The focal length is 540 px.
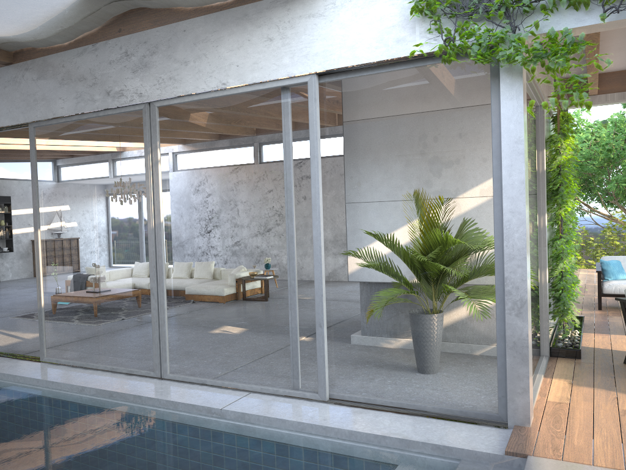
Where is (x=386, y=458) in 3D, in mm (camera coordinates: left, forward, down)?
(-485, 3600, 1480)

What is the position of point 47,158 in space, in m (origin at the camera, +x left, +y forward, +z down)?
(2.96, 6.05, -0.85)

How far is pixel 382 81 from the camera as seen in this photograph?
4290 millimetres

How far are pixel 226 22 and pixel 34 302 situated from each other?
883 centimetres

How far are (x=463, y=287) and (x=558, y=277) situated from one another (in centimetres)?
210

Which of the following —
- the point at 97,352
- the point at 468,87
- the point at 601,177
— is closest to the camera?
the point at 468,87

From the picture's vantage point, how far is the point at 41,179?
20.0 ft

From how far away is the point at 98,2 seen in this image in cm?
515

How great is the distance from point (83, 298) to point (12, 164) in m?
12.8

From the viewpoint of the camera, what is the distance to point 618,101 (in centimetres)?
1034

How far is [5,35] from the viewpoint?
218 inches

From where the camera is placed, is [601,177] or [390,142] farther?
[601,177]

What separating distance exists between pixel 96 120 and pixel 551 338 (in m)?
5.48

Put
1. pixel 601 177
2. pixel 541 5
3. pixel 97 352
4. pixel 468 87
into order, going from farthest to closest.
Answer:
pixel 601 177 > pixel 97 352 > pixel 468 87 > pixel 541 5

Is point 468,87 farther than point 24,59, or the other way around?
point 24,59

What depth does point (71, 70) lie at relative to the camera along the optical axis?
5785 mm

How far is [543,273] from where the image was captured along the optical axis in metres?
5.52

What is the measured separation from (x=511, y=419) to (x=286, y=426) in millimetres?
1664

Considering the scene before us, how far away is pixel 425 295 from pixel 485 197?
87cm

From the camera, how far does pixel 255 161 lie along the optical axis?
477 centimetres

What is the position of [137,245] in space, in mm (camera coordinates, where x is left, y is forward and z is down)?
(1767, 5471, 108)

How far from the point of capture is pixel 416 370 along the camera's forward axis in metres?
4.27

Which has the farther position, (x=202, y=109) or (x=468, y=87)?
(x=202, y=109)
